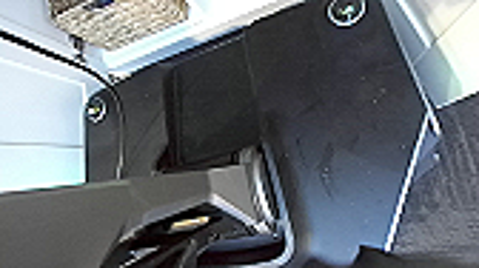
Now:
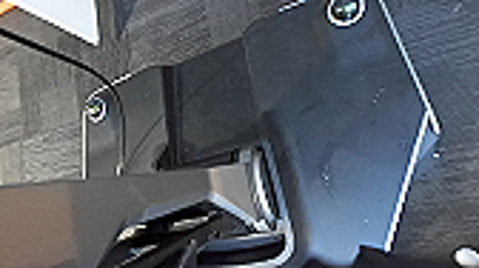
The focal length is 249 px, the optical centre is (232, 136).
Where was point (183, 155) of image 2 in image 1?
[184, 155]
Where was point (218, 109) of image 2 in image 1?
[218, 109]
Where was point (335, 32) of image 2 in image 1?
[335, 32]
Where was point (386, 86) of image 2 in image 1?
[386, 87]
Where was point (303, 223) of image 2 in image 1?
[303, 224]
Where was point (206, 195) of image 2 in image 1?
[207, 198]
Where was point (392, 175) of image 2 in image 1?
[391, 177]
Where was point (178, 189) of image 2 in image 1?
[177, 191]
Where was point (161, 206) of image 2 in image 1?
[161, 209]
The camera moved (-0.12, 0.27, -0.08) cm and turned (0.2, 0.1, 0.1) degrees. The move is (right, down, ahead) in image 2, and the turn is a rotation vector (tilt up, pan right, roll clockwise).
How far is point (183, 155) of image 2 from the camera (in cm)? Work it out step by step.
In image 1: (184, 155)
Lens distortion: small
Without the rotation = (184, 155) rotated by (-0.2, -0.1, -0.1) degrees = (184, 156)
Parallax in x = 184 - 183 = 1 px, too small to triangulate
Depth by eye ~ 49.7 cm
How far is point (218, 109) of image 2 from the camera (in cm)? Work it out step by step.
In image 1: (218, 109)
Lens distortion: small
Without the rotation = (218, 109) rotated by (-0.2, -0.1, -0.1) degrees = (218, 110)
Parallax in y = 110 - 109 = 1 px, too small to triangulate
Depth by eye ~ 49.8 cm
